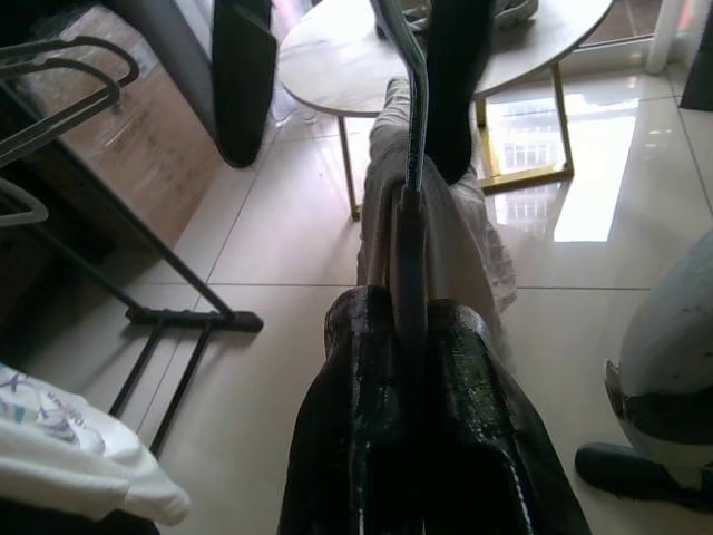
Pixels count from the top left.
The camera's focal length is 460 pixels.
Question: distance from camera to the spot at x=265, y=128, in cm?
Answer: 16.2

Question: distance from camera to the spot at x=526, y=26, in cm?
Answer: 65.2

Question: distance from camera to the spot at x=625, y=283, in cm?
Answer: 83.8

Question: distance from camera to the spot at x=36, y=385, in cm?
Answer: 63.6

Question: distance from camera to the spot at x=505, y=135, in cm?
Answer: 111.3

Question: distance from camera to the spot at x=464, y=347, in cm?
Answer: 7.1

